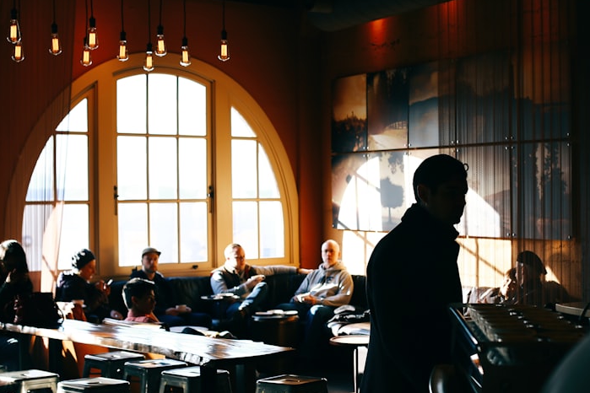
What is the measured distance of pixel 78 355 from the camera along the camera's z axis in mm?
7798

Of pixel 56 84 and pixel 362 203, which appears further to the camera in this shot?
pixel 362 203

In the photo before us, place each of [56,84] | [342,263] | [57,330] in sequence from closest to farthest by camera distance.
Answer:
1. [57,330]
2. [56,84]
3. [342,263]

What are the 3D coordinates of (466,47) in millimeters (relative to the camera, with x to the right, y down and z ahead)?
(1423, -1237, 8185)

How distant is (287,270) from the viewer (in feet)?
38.3

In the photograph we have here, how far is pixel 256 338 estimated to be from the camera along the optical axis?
391 inches

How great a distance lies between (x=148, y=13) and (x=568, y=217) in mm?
5579

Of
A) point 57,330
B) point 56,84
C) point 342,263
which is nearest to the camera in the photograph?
point 57,330

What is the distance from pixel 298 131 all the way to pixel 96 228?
2.92 meters

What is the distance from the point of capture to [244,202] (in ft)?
39.5

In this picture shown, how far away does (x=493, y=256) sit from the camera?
27.6 feet

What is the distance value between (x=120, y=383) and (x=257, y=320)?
390cm

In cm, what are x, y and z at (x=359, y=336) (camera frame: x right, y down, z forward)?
(53, 114, 801)

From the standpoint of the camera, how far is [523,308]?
2.88 meters

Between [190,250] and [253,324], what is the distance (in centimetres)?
185

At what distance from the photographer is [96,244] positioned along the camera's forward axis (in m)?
10.9

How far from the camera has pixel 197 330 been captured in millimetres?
8411

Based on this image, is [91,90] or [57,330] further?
[91,90]

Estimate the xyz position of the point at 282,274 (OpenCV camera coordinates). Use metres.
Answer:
(-0.15, 0.92, 11.57)

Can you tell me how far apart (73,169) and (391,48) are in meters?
3.80

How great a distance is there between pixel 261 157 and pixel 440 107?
414cm

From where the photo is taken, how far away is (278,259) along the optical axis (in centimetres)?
1225
